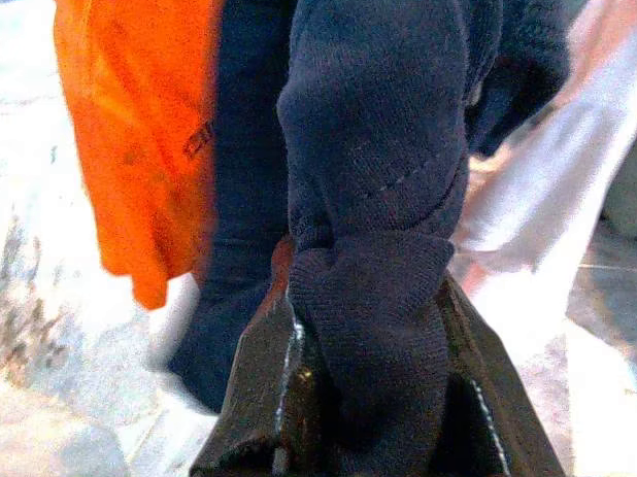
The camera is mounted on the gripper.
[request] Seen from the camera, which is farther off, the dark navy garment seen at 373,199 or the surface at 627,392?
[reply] The surface at 627,392.
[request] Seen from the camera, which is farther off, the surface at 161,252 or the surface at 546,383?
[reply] The surface at 546,383.
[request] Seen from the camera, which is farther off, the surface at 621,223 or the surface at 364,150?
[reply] The surface at 621,223.
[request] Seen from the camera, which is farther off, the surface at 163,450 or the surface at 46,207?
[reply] The surface at 46,207.
